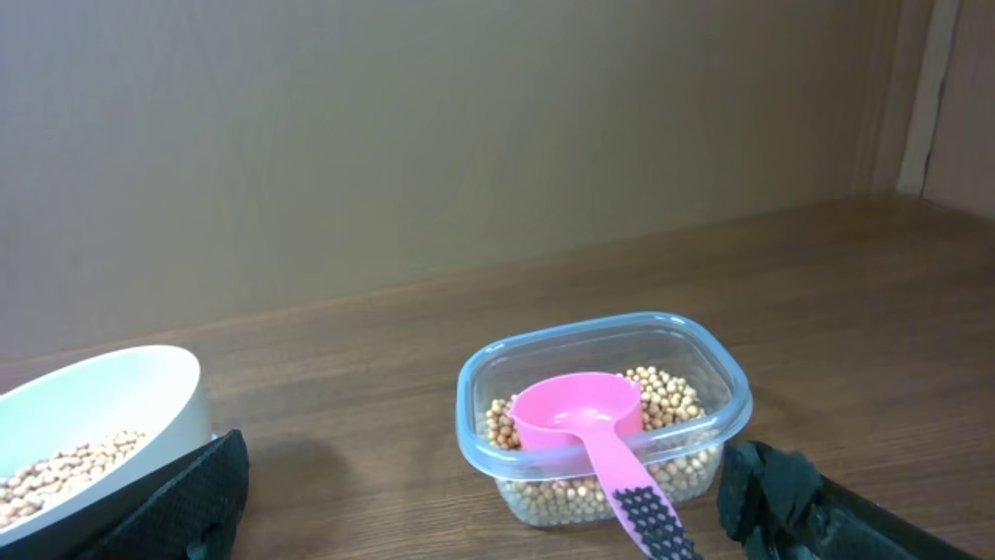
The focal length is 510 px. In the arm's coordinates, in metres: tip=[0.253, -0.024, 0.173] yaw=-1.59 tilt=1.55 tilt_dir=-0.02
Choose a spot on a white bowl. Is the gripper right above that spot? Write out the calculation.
White bowl: at (132, 389)
Where the gripper would land: below the image
Offset right in the image ≈ -0.290 m
Offset up in the image ≈ 0.224 m
Image right, in the arm's axes = (cos(yaw), sin(yaw)) = (cos(-1.59), sin(-1.59)) = (-0.019, -1.000)
Image up, in the arm's axes = (-sin(yaw), cos(yaw)) = (1.000, -0.019)
Move = offset right · image right + offset up · image up = -0.290 · (-0.019, -1.000) + 0.224 · (1.000, -0.019) = (0.230, 0.286) m
New position = tip + move = (0.253, -0.024) + (0.230, 0.286) = (0.483, 0.262) m
Distance to move = √(0.230² + 0.286²) = 0.367 m
Lined up (within 0.02 m)? 0.367 ≥ 0.02, so no
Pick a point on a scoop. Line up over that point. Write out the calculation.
Scoop: at (579, 406)
Where the gripper would land: below the image
Offset right in the image ≈ 0.029 m
Offset up in the image ≈ 0.186 m
Image right, in the arm's axes = (cos(yaw), sin(yaw)) = (cos(-1.59), sin(-1.59)) = (-0.019, -1.000)
Image up, in the arm's axes = (-sin(yaw), cos(yaw)) = (1.000, -0.019)
Move = offset right · image right + offset up · image up = 0.029 · (-0.019, -1.000) + 0.186 · (1.000, -0.019) = (0.185, -0.033) m
New position = tip + move = (0.253, -0.024) + (0.185, -0.033) = (0.438, -0.057) m
Distance to move = √(0.185² + (-0.033)²) = 0.188 m
Lined up before moving (within 0.02 m)? 0.188 ≥ 0.02, so no
